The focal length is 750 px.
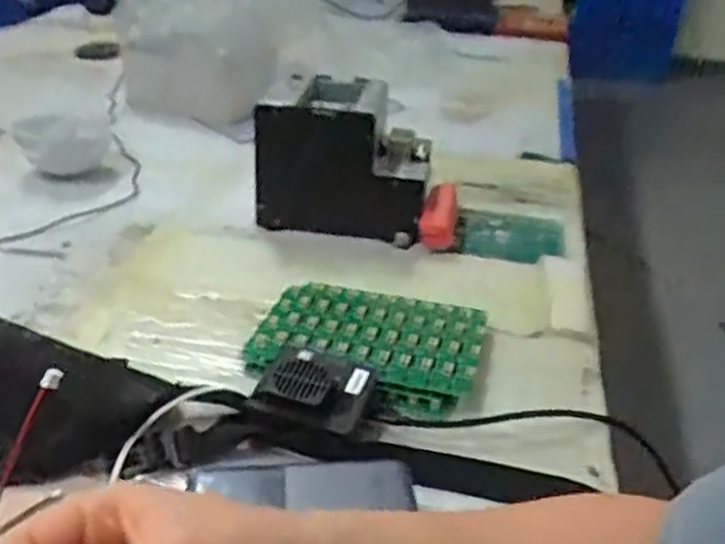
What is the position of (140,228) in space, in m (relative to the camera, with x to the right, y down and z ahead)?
(-0.240, -0.047, 0.802)

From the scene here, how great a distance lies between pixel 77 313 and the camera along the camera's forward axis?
26.39 inches

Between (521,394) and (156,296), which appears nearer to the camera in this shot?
(521,394)

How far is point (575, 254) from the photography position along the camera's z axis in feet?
2.641

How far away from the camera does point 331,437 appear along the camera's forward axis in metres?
0.514

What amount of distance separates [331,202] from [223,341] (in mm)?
228

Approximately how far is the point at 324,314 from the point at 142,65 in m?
0.847

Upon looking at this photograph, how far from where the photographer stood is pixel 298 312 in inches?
25.71

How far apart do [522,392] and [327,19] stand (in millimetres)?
1040

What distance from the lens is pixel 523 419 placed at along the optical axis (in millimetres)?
552

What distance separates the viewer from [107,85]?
1152 millimetres

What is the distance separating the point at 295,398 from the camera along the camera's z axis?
51.3 cm

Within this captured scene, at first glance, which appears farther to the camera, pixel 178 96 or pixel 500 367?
pixel 178 96

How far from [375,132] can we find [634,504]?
0.476 m

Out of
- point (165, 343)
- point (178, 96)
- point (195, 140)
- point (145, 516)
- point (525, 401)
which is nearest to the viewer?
point (145, 516)

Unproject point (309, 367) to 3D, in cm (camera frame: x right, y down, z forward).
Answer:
(-3.8, 6.8, 53.4)

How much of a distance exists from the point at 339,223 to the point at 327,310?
176mm

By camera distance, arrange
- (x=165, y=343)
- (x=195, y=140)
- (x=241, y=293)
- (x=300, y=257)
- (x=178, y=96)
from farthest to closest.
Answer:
(x=178, y=96) > (x=195, y=140) > (x=300, y=257) > (x=241, y=293) > (x=165, y=343)

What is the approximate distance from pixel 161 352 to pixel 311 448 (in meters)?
0.181

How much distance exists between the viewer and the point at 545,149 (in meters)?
1.134

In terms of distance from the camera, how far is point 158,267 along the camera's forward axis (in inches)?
29.05

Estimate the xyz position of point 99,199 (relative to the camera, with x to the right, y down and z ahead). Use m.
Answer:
(-0.304, -0.084, 0.855)

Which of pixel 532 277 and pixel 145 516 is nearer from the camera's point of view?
pixel 145 516
